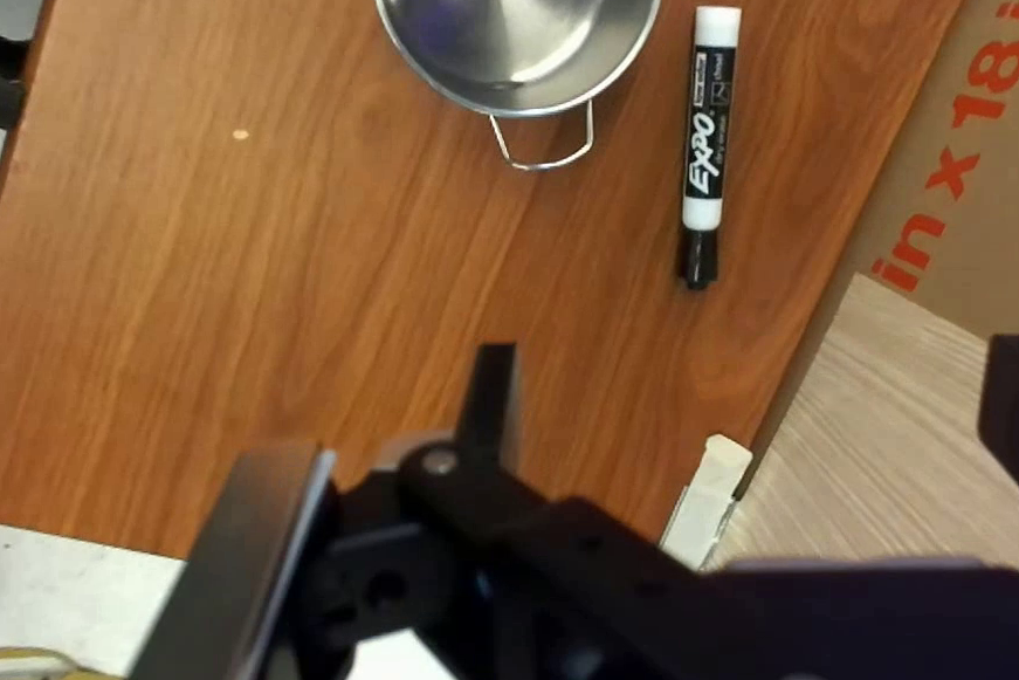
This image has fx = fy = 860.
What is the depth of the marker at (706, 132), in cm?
35.7
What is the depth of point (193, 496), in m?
0.364
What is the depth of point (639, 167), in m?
0.364
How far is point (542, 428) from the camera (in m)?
0.389
